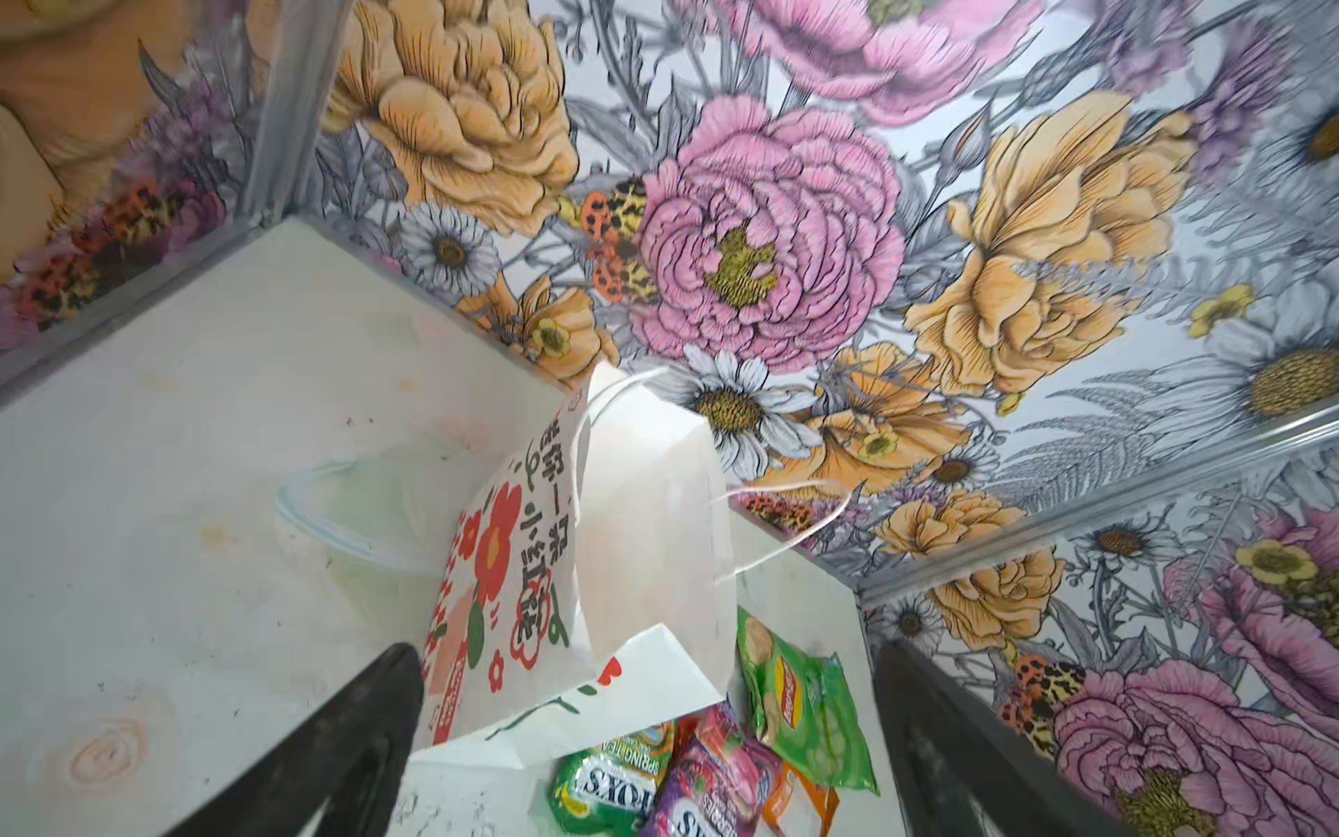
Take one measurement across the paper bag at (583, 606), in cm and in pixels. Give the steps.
Actual span ≈ 27.7 cm
Edges: (569, 752), (608, 367)
Span in pixels = sqrt((608 - 569)^2 + (752 - 367)^2) = 387 px
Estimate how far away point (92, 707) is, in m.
0.29
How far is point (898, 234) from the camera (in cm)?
55.4
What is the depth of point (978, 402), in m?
0.69
